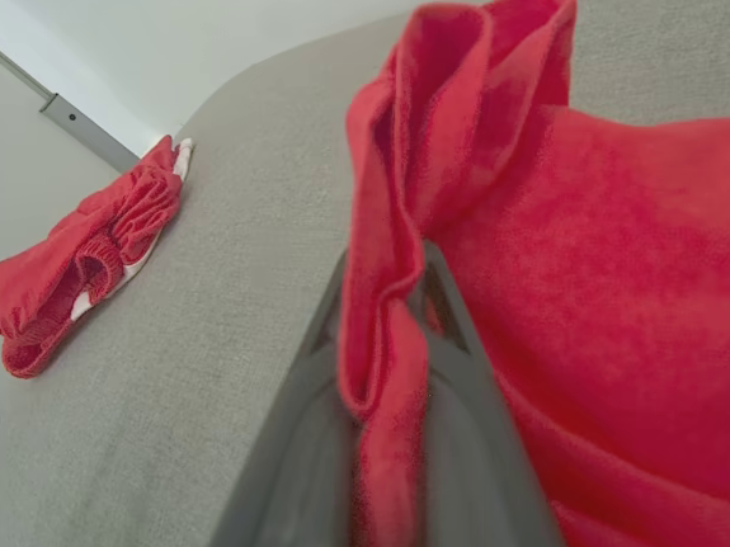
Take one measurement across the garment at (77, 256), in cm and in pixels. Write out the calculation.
True span ~ 22.2 cm
Opposite edges: (2, 334), (190, 141)
Span in the image = sqrt((190 - 2)**2 + (334 - 141)**2) = 269 px
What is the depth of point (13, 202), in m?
1.032
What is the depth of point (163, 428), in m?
0.326
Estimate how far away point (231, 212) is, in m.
0.418
